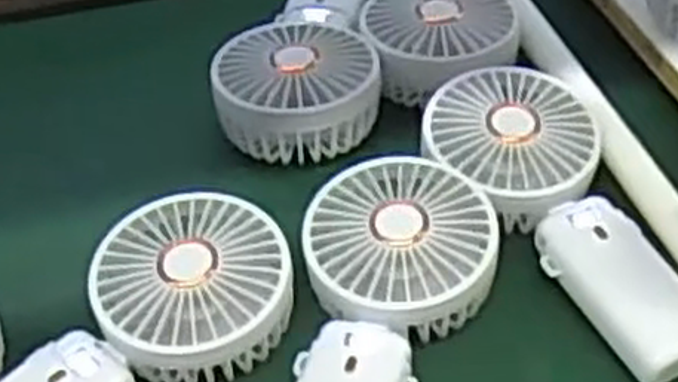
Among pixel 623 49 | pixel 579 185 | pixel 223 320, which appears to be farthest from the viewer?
pixel 623 49

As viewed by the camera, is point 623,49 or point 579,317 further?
point 623,49

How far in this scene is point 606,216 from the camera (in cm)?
53.8

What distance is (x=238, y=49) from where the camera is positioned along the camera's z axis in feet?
1.962

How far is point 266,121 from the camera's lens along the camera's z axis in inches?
22.86

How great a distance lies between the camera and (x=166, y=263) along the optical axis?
0.502m

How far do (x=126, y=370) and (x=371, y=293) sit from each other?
0.110 metres

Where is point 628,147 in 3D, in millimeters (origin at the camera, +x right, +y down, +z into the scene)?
(143, -21, 561)

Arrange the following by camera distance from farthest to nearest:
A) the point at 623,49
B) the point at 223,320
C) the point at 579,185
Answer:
the point at 623,49 → the point at 579,185 → the point at 223,320

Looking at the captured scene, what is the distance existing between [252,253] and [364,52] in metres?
0.149

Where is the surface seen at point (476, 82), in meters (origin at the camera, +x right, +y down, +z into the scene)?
(0.071, -0.055, 0.580)

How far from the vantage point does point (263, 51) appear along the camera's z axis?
0.597m

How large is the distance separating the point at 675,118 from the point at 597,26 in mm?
82

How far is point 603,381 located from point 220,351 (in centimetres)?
17.1

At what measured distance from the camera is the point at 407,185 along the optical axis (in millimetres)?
531

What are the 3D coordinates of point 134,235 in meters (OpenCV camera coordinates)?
(-0.094, 0.020, 0.521)

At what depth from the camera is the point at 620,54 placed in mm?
642

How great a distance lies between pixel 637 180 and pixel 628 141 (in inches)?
0.83

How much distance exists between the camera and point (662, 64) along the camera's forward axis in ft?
2.048

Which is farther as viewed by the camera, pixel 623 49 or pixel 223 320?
pixel 623 49

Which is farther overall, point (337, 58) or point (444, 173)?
point (337, 58)

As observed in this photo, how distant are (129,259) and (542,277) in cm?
19.2

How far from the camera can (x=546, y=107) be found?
1.879 ft
